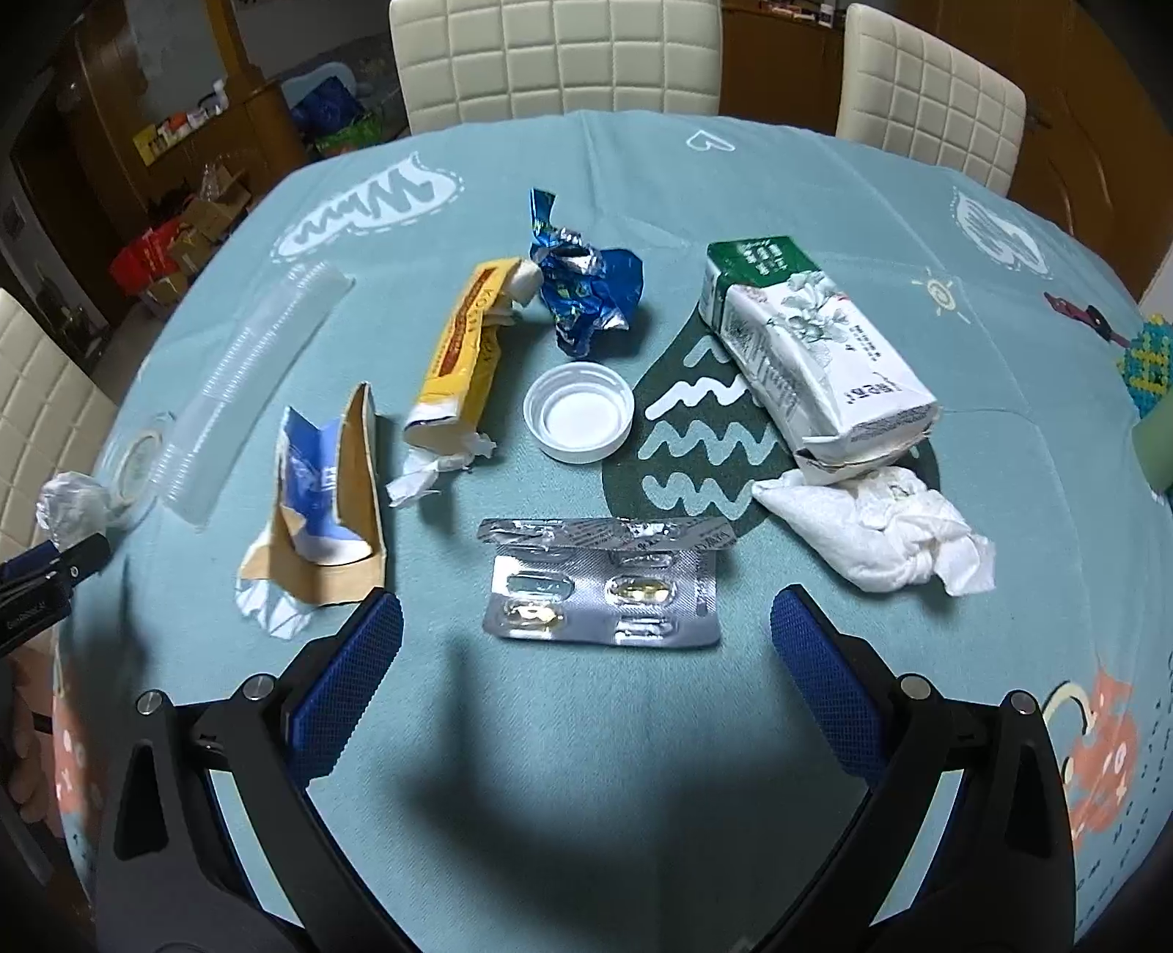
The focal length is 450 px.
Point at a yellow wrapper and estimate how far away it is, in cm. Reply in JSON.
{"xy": [462, 352], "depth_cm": 15.1}
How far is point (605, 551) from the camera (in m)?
0.148
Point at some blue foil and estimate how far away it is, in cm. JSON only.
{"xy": [587, 286], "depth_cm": 17.9}
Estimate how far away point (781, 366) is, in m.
0.143
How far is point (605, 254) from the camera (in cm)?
17.3
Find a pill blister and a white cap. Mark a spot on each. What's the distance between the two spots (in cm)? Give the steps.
Pill blister: at (602, 587), depth ≈ 14.2 cm
White cap: at (580, 415), depth ≈ 17.2 cm
Gap in the image plane ≈ 5.9 cm
Depth gap = 17.2 - 14.2 = 3.0 cm
Distance = sqrt(gap in the image plane^2 + depth gap^2) = sqrt(5.9^2 + 3.0^2) = 6.6 cm
